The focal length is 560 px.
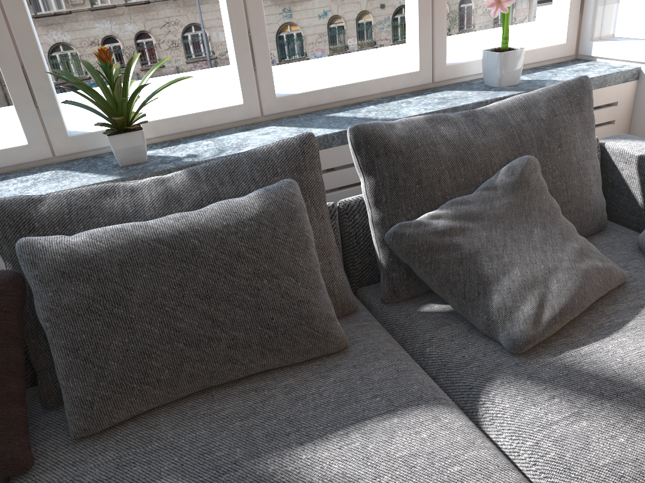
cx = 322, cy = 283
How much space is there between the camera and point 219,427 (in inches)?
46.3

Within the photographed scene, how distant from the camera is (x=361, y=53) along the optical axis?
154 feet

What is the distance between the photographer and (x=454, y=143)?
5.07 ft

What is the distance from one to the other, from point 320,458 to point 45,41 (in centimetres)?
5726

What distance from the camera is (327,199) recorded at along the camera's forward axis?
183 cm

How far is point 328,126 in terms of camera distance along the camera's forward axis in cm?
181

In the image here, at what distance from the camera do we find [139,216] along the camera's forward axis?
4.31 ft

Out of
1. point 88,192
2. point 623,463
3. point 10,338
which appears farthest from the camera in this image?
point 88,192

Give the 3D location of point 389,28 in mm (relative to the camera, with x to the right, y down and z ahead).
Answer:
(5606, -21317, 46545)

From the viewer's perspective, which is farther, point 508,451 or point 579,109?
point 579,109

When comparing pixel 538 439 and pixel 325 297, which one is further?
pixel 325 297

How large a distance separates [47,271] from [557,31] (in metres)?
30.7

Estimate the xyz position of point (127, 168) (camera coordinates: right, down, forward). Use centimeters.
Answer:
(-57, -34, 163)

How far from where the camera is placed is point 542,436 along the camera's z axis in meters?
1.09

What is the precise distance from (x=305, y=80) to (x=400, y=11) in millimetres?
9853

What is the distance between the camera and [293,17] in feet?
155

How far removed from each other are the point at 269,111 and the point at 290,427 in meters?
1.21

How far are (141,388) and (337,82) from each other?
32688 mm

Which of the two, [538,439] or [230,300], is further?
[230,300]

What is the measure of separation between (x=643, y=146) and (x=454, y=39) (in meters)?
48.1

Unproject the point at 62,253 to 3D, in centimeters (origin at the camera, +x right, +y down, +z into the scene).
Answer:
(-55, -6, 118)

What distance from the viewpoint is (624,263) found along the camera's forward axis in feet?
5.22

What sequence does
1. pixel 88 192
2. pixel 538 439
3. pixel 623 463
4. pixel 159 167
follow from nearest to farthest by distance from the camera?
pixel 623 463, pixel 538 439, pixel 88 192, pixel 159 167
